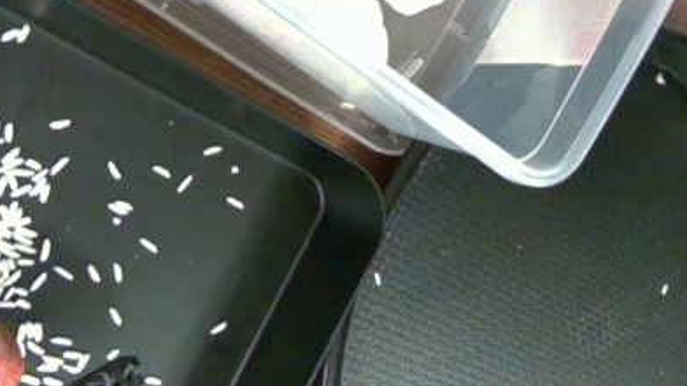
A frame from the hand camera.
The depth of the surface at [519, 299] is 301 millimetres.
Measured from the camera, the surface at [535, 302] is 306 millimetres away.
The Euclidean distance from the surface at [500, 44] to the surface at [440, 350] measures 152 millimetres.
